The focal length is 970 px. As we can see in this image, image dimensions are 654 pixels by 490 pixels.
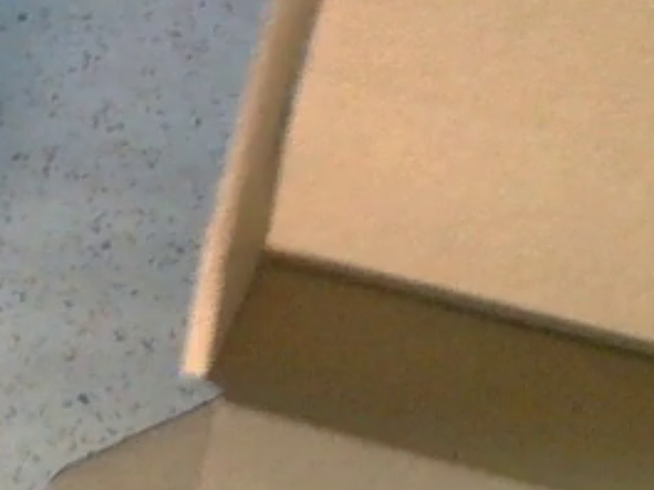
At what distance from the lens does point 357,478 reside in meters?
0.248

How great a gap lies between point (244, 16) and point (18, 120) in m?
0.099

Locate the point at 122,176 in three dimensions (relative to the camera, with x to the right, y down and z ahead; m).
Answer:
(-0.077, -0.026, 0.359)

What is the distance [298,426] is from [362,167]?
0.068 m

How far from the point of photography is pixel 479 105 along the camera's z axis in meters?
0.209

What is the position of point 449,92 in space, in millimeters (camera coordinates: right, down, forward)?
(25, -32, 206)

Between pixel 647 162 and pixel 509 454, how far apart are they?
84 mm

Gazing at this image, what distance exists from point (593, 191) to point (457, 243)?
0.036m

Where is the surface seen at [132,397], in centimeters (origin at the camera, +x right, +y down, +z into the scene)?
(-7.4, 5.8, 36.3)

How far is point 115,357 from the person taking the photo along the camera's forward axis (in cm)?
35.9

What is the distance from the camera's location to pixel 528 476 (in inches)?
10.06

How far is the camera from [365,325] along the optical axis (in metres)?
0.260

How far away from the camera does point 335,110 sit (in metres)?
0.213

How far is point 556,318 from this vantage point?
26.7 cm

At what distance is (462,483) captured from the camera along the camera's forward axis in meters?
0.252

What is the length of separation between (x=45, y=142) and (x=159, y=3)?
0.070 metres

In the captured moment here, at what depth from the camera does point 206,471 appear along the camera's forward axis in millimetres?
241

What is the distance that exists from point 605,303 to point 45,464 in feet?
0.677
